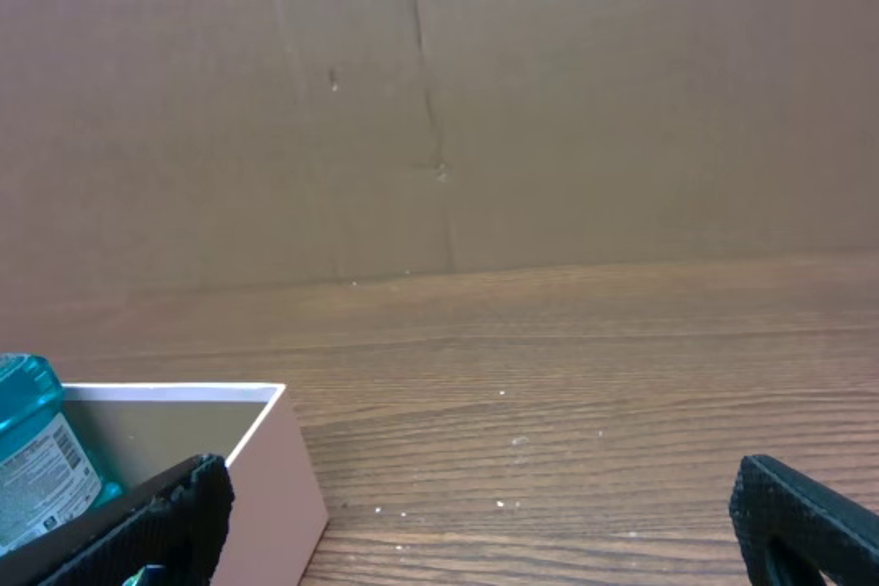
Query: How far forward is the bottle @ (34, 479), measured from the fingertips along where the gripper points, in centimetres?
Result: About 13.1 centimetres, forward only.
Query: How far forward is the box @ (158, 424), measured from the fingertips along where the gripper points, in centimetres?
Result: About 17.4 centimetres, forward only.
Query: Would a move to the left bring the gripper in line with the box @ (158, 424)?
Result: yes
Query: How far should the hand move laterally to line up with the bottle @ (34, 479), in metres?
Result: Probably 0.227 metres left.
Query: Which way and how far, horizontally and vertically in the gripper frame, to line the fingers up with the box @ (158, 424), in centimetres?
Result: Go 18.5 centimetres left and 12.7 centimetres down.
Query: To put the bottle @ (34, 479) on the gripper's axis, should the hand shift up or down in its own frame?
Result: Go down.
